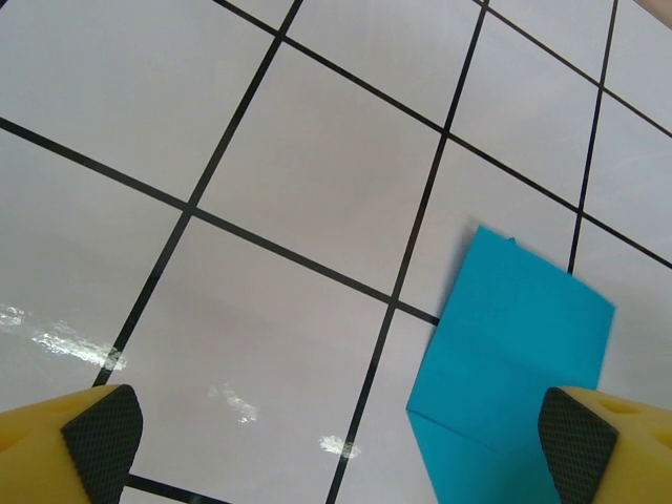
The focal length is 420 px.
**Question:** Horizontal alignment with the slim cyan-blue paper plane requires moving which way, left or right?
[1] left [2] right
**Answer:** [2] right

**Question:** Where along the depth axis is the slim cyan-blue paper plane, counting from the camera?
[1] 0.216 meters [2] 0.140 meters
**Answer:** [1] 0.216 meters

